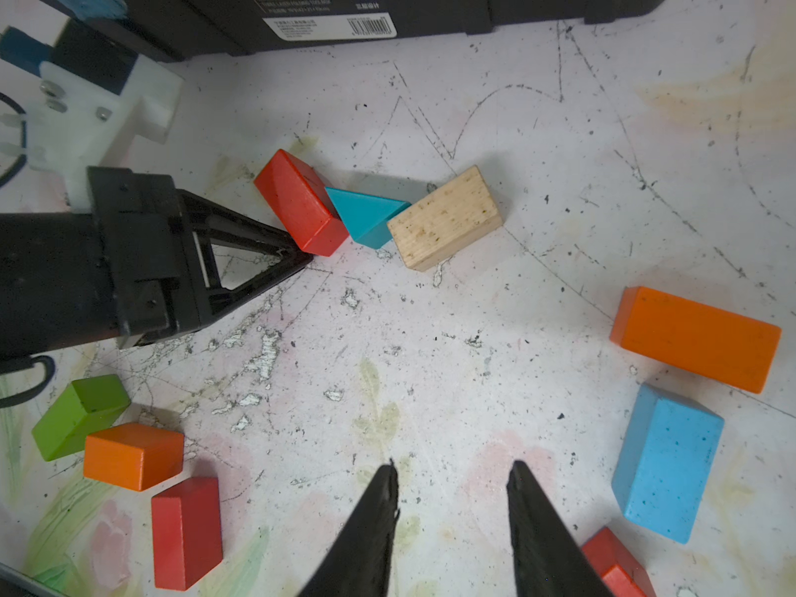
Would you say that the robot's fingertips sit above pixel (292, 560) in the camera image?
yes
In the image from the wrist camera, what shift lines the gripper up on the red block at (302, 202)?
93 millimeters left, 42 millimeters up
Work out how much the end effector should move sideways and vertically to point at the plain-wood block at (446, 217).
3 millimeters left, 40 millimeters up
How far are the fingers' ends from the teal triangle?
147 millimeters
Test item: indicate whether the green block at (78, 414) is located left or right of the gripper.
left
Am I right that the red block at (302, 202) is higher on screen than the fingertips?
yes
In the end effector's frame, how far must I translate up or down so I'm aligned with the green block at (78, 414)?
102 millimeters down
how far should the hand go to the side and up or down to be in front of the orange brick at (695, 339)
113 millimeters right, 1 millimeter up
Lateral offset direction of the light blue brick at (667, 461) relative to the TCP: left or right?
right
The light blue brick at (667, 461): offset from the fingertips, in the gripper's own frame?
102 millimeters right, 48 millimeters down, 46 millimeters forward
